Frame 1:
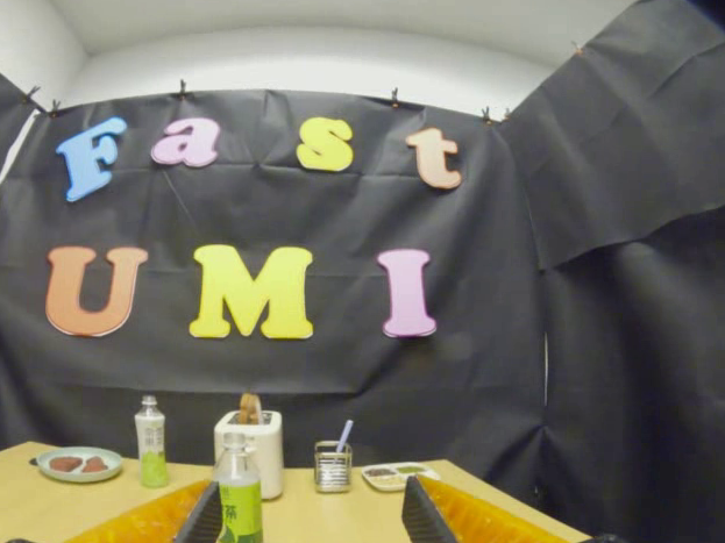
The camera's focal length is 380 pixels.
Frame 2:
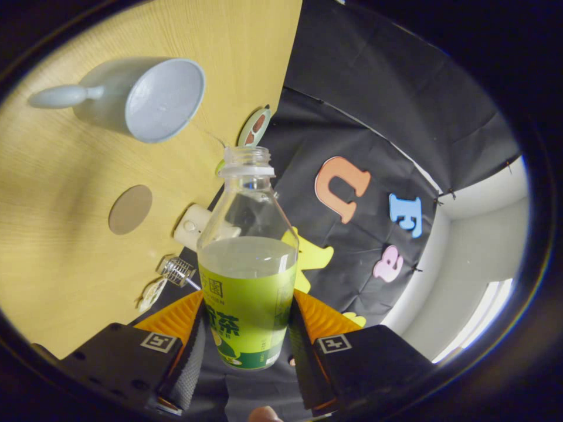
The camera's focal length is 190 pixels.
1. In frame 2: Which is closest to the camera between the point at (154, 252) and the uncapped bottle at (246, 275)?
the uncapped bottle at (246, 275)
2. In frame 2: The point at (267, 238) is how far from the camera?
10.0 centimeters
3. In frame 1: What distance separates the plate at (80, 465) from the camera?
51.8 centimeters
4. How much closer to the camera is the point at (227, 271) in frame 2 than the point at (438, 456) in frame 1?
84.0 centimeters
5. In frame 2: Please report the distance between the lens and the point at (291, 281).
10.9 centimeters
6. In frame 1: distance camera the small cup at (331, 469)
63.3 centimeters
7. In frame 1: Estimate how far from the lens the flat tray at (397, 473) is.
68.9 centimeters
